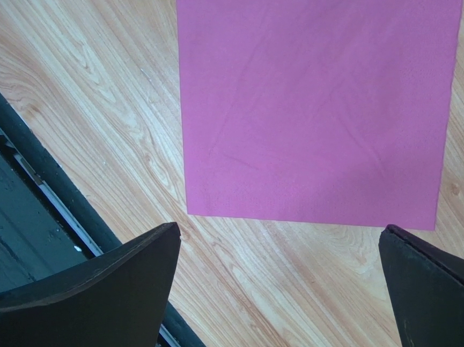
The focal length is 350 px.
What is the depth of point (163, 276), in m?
0.133
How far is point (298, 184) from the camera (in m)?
0.277
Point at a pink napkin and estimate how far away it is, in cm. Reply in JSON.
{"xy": [318, 104], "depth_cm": 26.0}
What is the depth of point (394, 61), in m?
0.245
